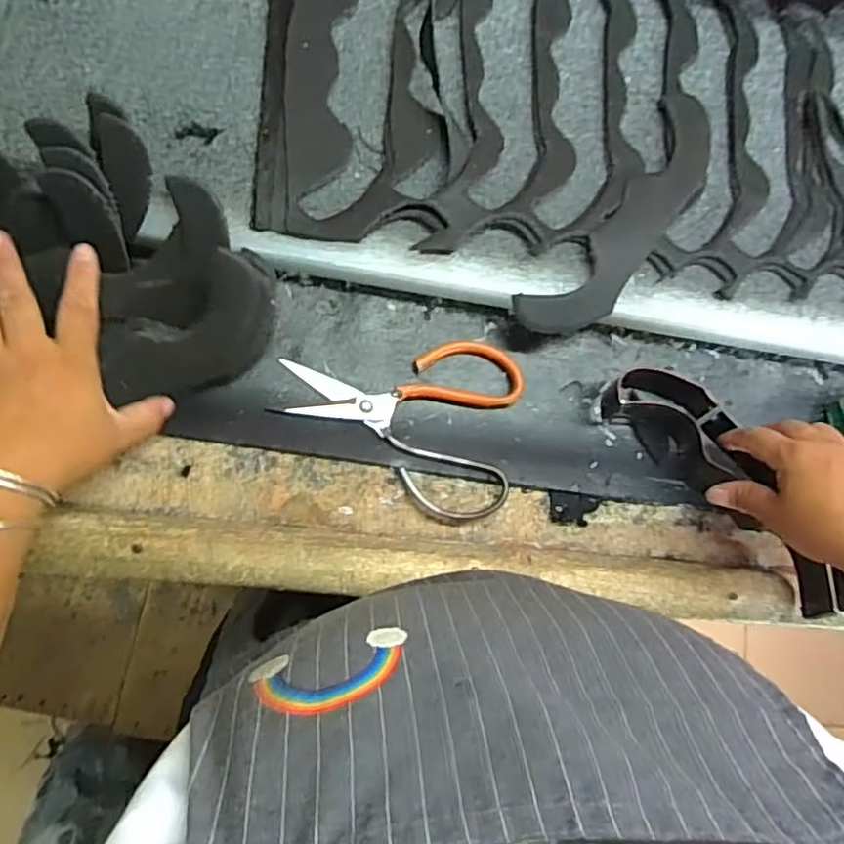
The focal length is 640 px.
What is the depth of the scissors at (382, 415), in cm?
49.5
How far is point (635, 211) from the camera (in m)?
0.502
